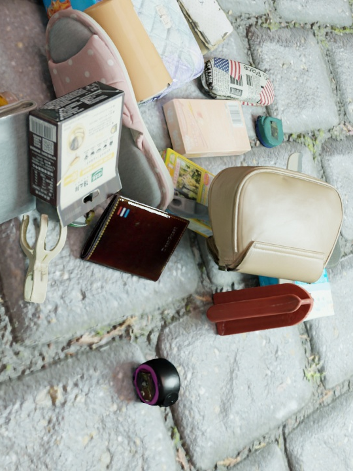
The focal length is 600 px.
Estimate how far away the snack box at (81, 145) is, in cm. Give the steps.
Opposite edges: (75, 90), (72, 222)
Physical span ≈ 14.7 cm
Span in pixels = sqrt((75 - 72)^2 + (222 - 90)^2) = 132 px
Depth = focal length * physical span / span in pixels = 600 * 14.7 / 132 = 66.8 cm
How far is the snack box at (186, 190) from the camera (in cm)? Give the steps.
Opposite edges: (167, 148), (208, 237)
Physical span ≈ 14.1 cm
Span in pixels = sqrt((208 - 167)^2 + (237 - 148)^2) = 98 px
Depth = focal length * physical span / span in pixels = 600 * 14.1 / 98 = 86.3 cm
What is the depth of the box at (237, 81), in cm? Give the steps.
Opposite edges: (201, 74), (274, 90)
Physical span ≈ 12.2 cm
Span in pixels = sqrt((274 - 201)^2 + (90 - 74)^2) = 75 px
Depth = focal length * physical span / span in pixels = 600 * 12.2 / 75 = 97.6 cm
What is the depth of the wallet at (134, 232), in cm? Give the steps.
Opposite edges: (95, 224), (173, 253)
Physical span ≈ 10.5 cm
Span in pixels = sqrt((173 - 95)^2 + (253 - 224)^2) = 83 px
Depth = focal length * physical span / span in pixels = 600 * 10.5 / 83 = 75.9 cm
